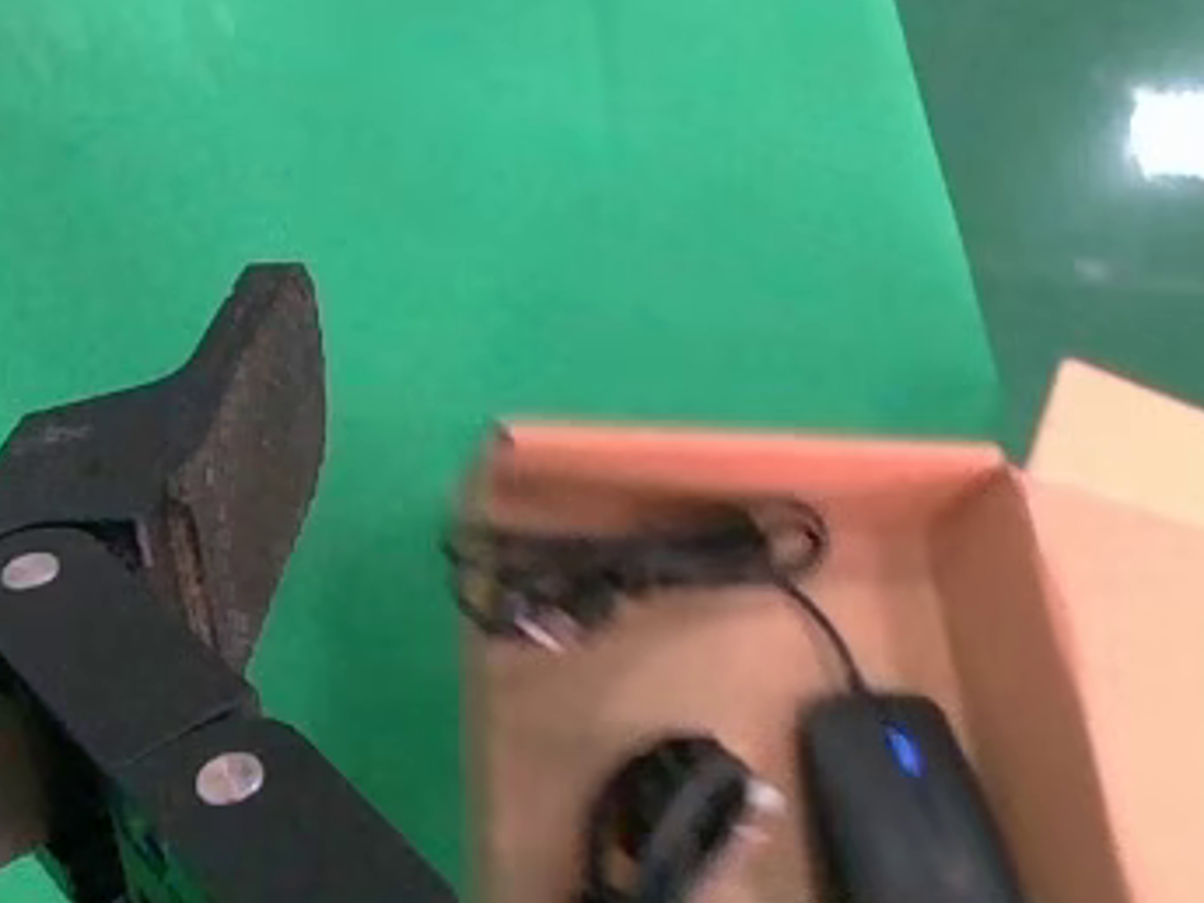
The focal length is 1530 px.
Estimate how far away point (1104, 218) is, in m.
1.59
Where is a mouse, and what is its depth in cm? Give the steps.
Position in the image: (911, 813)
Endpoints: (816, 842), (976, 782)
Span in pixels = sqrt((976 - 816)^2 + (842 - 782)^2) = 171 px
Physical span ≈ 5.4 cm
Depth = focal length * physical span / span in pixels = 1530 * 5.4 / 171 = 48.3 cm
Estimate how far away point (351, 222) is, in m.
0.52
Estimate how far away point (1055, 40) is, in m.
1.73
